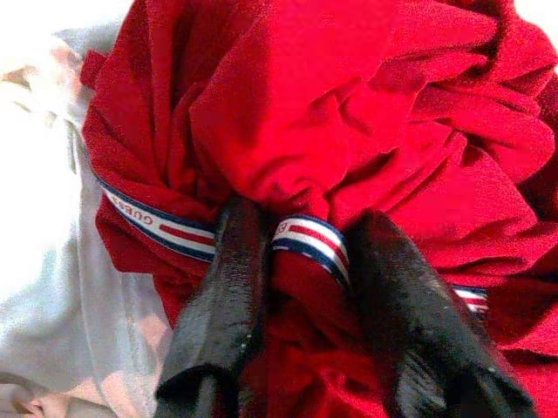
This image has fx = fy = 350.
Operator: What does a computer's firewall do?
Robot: It monitors network traffic and blocks connections that its rules don't allow.
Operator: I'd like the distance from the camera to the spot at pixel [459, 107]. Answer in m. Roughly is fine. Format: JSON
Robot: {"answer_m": 0.10}
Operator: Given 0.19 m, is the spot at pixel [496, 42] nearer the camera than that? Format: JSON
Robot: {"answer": true}
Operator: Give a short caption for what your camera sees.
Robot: Gripper fingers at crumpled red fabric
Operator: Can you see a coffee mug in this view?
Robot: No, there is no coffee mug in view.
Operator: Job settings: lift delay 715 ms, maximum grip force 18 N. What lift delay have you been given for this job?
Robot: 715 ms
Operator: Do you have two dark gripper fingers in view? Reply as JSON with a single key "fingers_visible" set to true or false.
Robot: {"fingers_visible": true}
